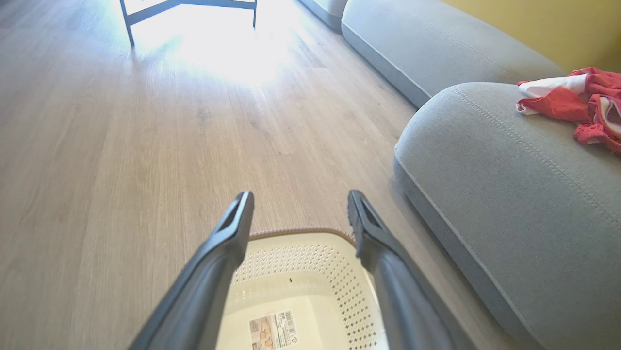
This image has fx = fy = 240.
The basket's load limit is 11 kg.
So how far is the seat located at (509, 204) from pixel (380, 85) in cm? Leave out the unit. 96.0
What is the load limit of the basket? The basket's load limit is 11 kg.
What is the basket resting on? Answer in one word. Floor
Give me the depth of the seat located at (509, 204). (in cm) Leave out the unit. 41.5
Say the depth of pixel (285, 116). (in cm) Leave out the unit. 88.6
Distance between pixel (248, 282) and pixel (285, 116) please
(in cm) Leave out the unit. 59.7
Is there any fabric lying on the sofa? Yes, there is some fabric lying on the sofa.
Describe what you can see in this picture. A cream plastic basket sits on a wood-look floor between your gripper fingers, beside a grey sofa with red and white fabric lying on it.
